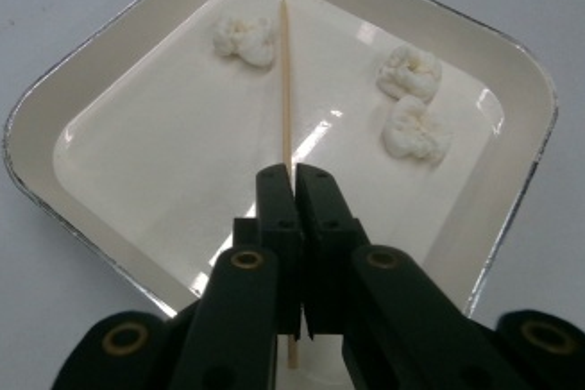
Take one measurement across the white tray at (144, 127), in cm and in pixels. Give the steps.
True size ≈ 17.6 cm
Edge pixels: (6, 136), (546, 136)
Size in the image = 546 - 6 = 540 px
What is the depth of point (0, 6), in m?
0.173
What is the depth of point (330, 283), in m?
0.076
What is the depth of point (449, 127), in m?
0.137
